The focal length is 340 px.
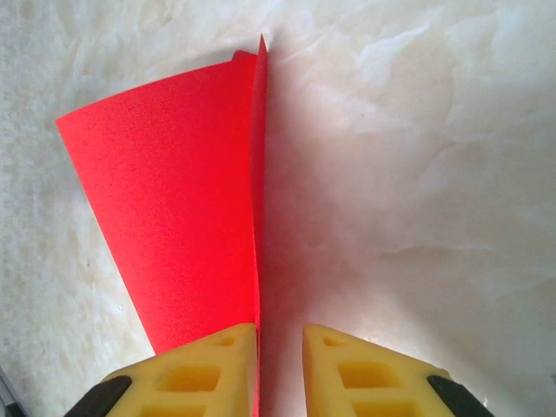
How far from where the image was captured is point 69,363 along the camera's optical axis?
0.292 m

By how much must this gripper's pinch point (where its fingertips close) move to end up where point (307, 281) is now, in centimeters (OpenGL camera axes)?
(1.0, 1.0, -3.4)

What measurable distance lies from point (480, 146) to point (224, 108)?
0.089 meters

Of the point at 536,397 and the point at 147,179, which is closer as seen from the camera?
the point at 536,397

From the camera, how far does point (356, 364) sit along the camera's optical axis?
0.071m

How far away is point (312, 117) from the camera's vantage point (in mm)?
124

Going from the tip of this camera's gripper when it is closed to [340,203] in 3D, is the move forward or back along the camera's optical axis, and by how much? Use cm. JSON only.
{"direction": "forward", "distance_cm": 2.4}

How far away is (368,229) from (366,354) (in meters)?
0.047

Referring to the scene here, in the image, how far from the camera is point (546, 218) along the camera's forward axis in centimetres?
8.1

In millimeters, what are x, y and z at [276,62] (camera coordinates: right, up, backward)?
(-1, 59, -134)

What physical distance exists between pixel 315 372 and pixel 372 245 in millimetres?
52

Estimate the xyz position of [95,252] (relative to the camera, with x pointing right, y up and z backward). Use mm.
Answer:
(-134, -30, -250)

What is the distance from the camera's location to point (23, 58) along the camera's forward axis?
1.193 ft

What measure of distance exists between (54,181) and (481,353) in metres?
0.343

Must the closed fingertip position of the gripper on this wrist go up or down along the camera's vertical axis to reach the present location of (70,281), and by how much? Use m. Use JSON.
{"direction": "down", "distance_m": 0.023}

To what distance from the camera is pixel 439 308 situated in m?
0.097

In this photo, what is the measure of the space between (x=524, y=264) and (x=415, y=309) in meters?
0.031

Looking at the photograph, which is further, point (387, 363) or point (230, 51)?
point (230, 51)

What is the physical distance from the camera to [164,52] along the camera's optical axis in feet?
0.610

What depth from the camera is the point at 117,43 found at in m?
0.221

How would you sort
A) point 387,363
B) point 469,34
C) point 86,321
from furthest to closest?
point 86,321, point 469,34, point 387,363

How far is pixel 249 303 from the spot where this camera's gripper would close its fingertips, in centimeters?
4.8

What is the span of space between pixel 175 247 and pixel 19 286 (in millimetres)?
365

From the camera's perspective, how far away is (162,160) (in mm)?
138

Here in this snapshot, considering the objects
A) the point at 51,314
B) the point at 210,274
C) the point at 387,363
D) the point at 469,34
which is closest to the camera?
the point at 387,363

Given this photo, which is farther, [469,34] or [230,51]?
[230,51]

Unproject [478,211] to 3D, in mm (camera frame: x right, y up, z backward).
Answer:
(53, 0, -90)
